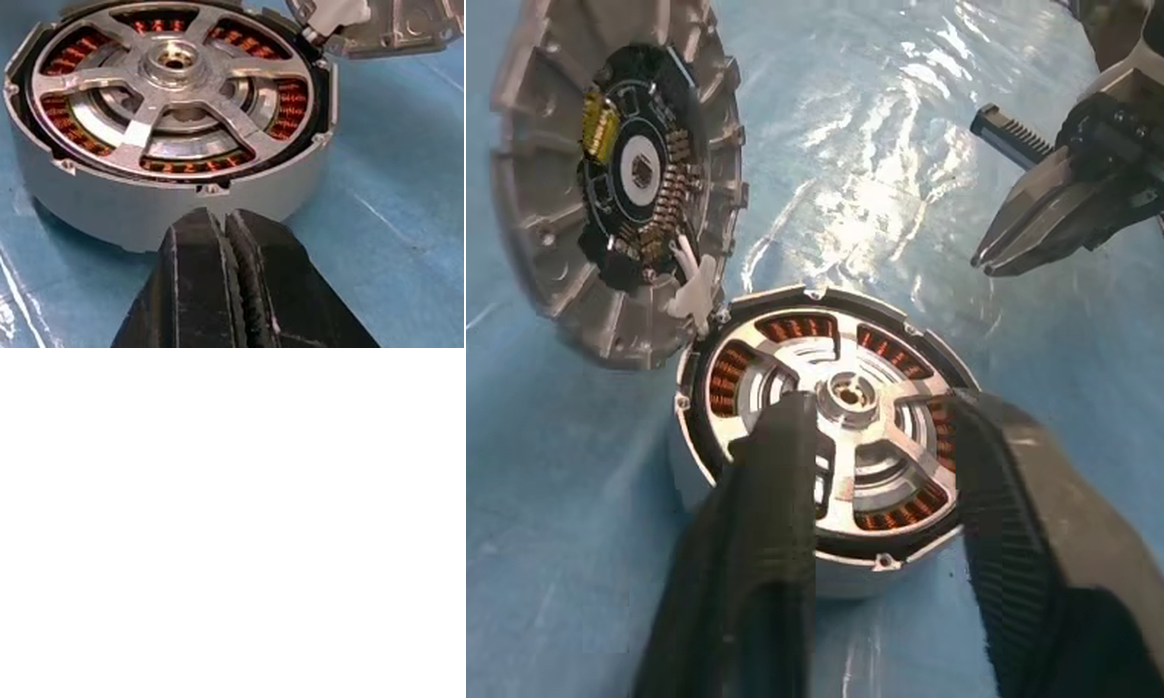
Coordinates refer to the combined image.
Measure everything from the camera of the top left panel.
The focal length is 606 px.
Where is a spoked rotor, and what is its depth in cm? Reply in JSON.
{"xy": [166, 86], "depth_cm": 16.4}
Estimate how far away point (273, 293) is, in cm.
7.2
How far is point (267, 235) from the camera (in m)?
0.083
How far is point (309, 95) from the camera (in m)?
0.166
